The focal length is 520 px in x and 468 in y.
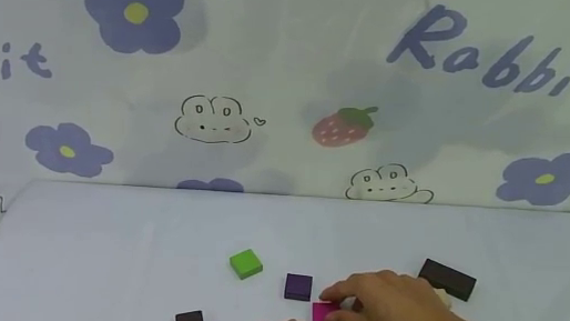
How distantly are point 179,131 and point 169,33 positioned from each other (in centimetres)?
15.9

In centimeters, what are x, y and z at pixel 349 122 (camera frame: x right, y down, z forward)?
(7.6, -5.0, 61.4)

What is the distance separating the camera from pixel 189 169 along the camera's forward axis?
70.9 centimetres

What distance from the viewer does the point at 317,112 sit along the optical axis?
0.598 metres

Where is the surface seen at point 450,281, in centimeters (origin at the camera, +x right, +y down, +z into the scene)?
(19.2, 15.5, 61.9)

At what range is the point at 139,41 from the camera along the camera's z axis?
53.6cm

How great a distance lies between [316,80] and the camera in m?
0.562

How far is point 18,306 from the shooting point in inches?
23.32

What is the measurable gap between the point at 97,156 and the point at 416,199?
450 mm

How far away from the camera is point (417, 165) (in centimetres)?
68.0

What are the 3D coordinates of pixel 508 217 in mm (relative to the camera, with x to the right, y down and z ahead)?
(306, 86, 734)

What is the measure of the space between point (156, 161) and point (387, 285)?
356mm

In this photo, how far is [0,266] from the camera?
63.4cm

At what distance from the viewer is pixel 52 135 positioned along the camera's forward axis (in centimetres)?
67.0

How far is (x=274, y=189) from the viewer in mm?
733
